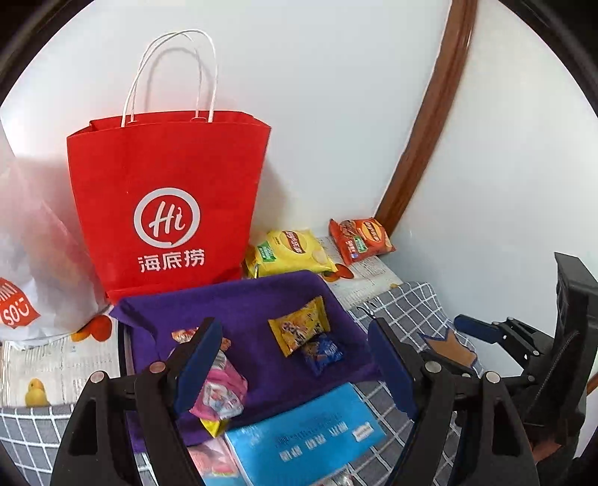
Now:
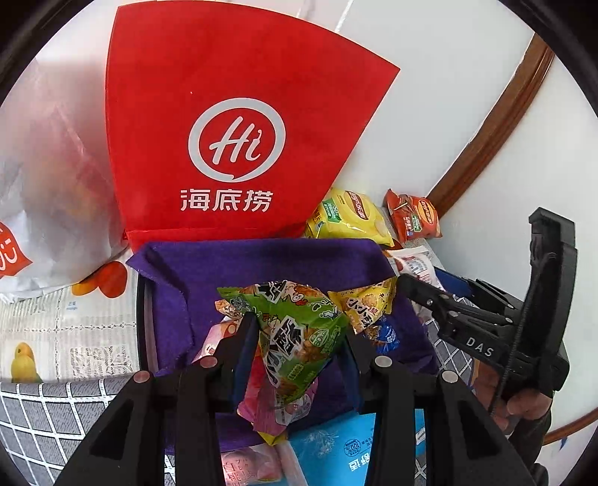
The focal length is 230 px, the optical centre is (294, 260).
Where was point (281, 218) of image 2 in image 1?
[216, 267]
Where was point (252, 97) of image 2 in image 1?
[168, 186]
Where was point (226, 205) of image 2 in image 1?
[172, 264]
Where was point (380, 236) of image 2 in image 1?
[319, 265]
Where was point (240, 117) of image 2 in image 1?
[163, 201]
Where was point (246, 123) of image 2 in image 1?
[168, 205]
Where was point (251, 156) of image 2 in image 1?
[179, 227]
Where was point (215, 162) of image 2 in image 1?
[155, 235]
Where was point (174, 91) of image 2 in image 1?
[116, 192]
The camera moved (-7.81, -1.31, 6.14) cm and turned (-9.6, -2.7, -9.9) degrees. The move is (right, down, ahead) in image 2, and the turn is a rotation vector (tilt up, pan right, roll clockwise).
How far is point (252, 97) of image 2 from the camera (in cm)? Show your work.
In image 1: (168, 186)
Lens distortion: too large to triangulate
Estimated depth ≈ 14.0 cm
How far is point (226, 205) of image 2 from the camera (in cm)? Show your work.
In image 1: (172, 264)
Lens distortion: too large to triangulate
Estimated depth ≈ 22.4 cm
